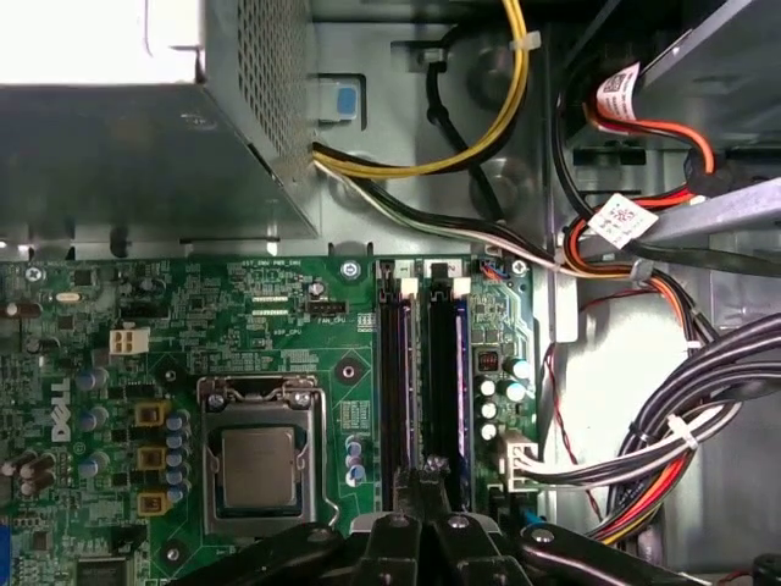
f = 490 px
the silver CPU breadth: 0.030 m
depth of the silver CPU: 0.198 m
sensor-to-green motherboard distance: 0.206 m
